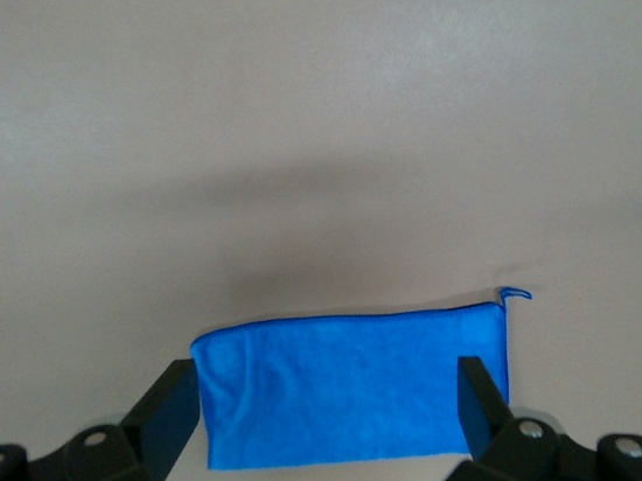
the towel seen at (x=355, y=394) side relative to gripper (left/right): right
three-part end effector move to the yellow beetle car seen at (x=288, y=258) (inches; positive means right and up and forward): not in the image
